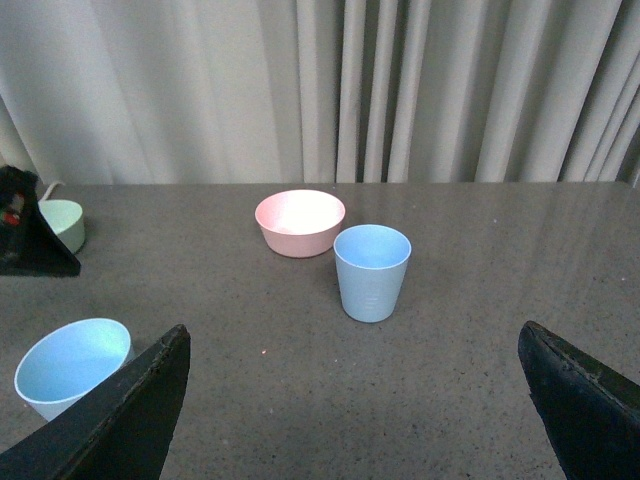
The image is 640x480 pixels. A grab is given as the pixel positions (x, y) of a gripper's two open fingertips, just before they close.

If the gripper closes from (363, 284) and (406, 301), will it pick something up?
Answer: No

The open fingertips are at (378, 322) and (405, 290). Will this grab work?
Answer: No

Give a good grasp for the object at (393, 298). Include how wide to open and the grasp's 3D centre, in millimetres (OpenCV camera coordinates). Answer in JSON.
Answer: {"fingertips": [[327, 273], [405, 297]], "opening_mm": 83, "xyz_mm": [44, 40, 395]}

